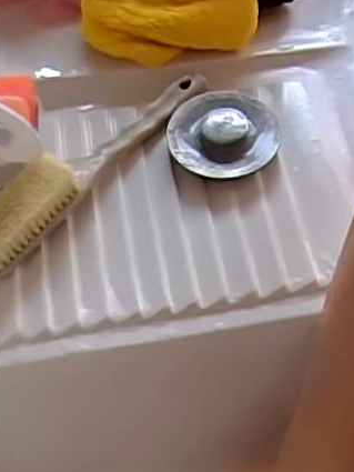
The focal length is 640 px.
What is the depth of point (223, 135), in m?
0.471
